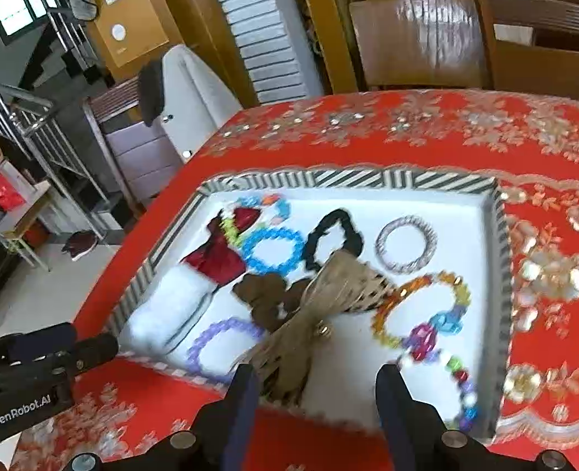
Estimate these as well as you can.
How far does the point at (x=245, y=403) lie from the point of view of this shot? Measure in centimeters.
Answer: 9.5 centimeters
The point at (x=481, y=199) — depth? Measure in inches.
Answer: 11.1 inches
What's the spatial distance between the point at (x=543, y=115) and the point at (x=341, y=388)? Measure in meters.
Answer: 0.479 meters
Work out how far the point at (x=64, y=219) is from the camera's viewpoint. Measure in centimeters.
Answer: 227.1 centimeters
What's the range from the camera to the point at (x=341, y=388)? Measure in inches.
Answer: 8.4 inches
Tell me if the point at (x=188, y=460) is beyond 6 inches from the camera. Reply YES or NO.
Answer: NO
